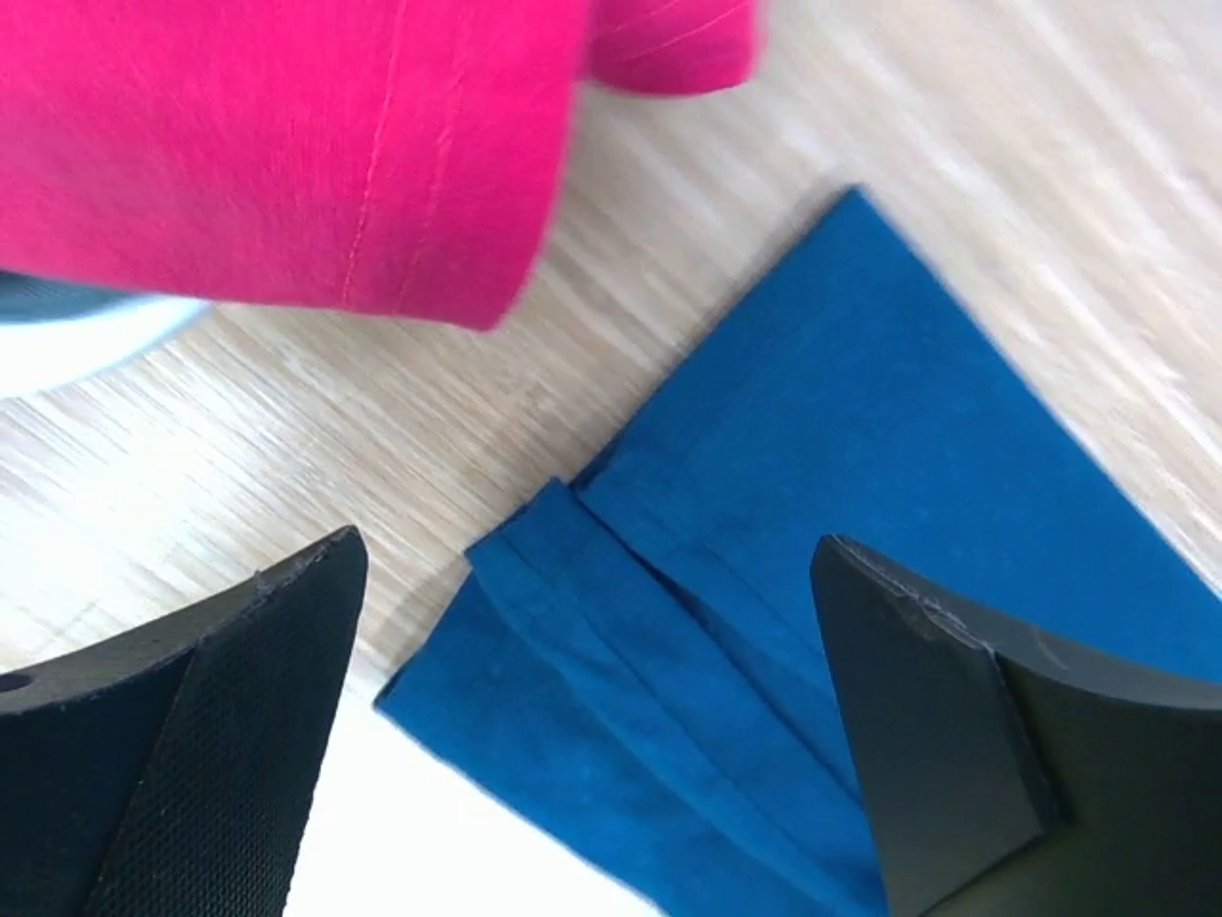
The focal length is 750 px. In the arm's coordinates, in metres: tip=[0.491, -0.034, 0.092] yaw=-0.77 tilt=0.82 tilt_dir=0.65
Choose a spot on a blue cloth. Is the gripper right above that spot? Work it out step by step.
Blue cloth: at (621, 673)
Spot straight below the gripper: (563, 514)
Error right in the image ≈ 0.016 m
Error up in the image ≈ -0.046 m
Image right, in the arm's axes = (cos(yaw), sin(yaw)) = (cos(-0.77), sin(-0.77)) = (0.718, -0.696)
Image up, in the arm's axes = (-sin(yaw), cos(yaw)) = (0.696, 0.718)
Move = error right × image right + error up × image up = 0.016 × (0.718, -0.696) + (-0.046) × (0.696, 0.718) = (-0.021, -0.044) m
New position = tip + move = (0.491, -0.034) + (-0.021, -0.044) = (0.470, -0.078) m
Distance to move = √((-0.021)² + (-0.044)²) = 0.049 m
Lined up (within 0.02 m)? 0.049 ≥ 0.02, so no
